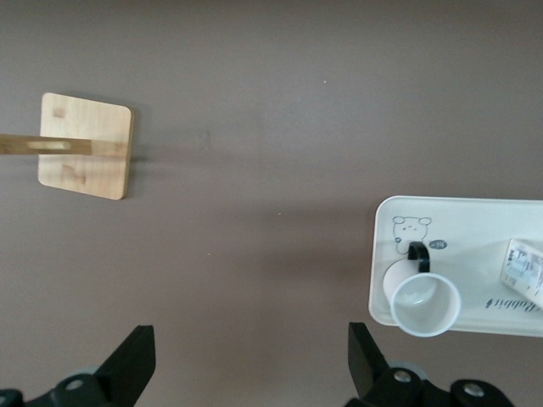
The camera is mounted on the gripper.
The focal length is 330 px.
- Find out if pixel (106, 129) is farther than 1.3 m from the camera
Write 1 for yes and 0 for no.
- 0
- For this image, is pixel (113, 206) less than 0.3 m away from the camera? Write 1 for yes and 0 for no.
- 0
- Distance from the tray located at (462, 233) to pixel (6, 274)? In m, please.
- Roughly 0.828 m.
